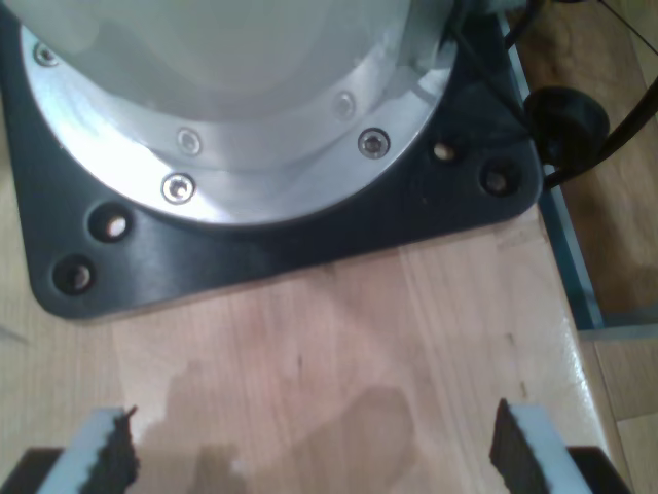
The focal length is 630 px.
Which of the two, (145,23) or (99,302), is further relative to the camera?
(99,302)

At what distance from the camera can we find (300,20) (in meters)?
0.112

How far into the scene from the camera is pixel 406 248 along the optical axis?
0.183m

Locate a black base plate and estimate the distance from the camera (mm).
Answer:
[309,253], 180 mm

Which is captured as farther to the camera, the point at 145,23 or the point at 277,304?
the point at 277,304

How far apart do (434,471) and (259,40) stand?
0.405 ft

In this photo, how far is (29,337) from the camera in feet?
0.588

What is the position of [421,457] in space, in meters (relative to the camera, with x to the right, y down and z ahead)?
(0.025, 0.057, 0.175)

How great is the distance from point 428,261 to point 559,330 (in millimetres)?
42

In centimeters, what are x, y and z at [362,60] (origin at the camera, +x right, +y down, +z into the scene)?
(0.7, -4.5, 14.7)

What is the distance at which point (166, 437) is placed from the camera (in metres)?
0.175

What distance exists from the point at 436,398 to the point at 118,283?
0.312 feet

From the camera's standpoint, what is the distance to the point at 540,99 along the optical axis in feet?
0.600

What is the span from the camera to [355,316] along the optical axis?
18.0cm

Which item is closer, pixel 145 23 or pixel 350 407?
pixel 145 23

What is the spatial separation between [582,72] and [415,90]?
90.6 cm

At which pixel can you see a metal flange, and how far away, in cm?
[257,165], 16.9 cm

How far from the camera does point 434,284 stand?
182mm

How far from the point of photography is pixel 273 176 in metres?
0.170
